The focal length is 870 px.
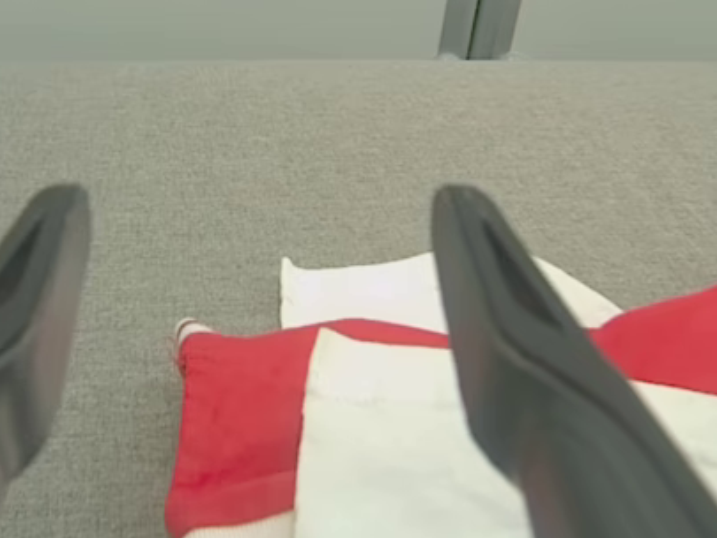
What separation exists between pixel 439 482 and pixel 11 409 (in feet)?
0.463

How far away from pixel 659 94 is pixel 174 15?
44.2 cm

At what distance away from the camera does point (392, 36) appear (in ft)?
2.724

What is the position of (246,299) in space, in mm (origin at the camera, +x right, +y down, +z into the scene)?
(-41, 11, 317)

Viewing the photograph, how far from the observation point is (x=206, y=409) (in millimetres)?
224

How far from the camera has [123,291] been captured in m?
0.313

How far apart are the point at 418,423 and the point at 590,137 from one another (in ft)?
0.911

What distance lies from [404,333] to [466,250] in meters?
0.143

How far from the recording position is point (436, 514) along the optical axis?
0.202 metres

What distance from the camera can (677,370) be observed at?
0.788ft

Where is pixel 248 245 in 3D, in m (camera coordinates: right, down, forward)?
(-0.044, -0.010, 0.342)

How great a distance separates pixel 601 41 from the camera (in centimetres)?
87.8

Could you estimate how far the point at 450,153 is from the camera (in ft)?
1.374

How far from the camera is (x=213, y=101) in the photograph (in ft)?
1.448

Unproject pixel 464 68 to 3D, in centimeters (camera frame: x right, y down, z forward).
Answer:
(6.3, -12.2, 52.4)

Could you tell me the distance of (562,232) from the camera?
0.374 metres

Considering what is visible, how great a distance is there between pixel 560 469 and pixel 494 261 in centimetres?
2.6

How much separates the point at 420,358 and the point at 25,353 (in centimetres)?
15.5
